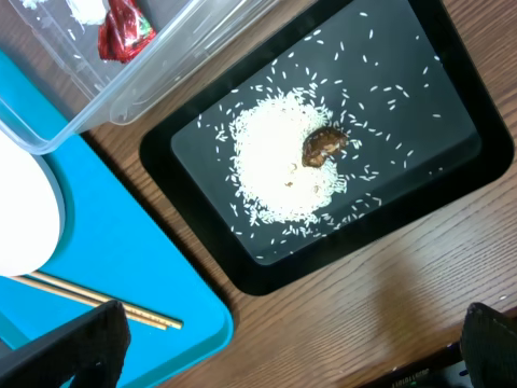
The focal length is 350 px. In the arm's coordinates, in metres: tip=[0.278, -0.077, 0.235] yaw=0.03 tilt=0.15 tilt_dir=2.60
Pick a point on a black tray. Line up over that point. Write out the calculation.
Black tray: at (462, 155)
Where the gripper would land: (327, 147)
Gap right in the image ≈ 0.118 m
Gap up in the image ≈ -0.008 m
Image right, in the arm's axes = (cos(yaw), sin(yaw)) = (cos(0.03), sin(0.03)) = (1.000, 0.030)
Image up, in the arm's axes = (-sin(yaw), cos(yaw)) = (-0.030, 1.000)
Move = gap right × image right + gap up × image up = 0.118 × (1.000, 0.030) + (-0.008) × (-0.030, 1.000) = (0.118, -0.004) m
Goal = tip + move = (0.278, -0.077) + (0.118, -0.004) = (0.396, -0.081) m
Distance to move = √(0.118² + (-0.004)²) = 0.118 m
Lined up to begin with (within 0.02 m)? 0.118 ≥ 0.02, so no
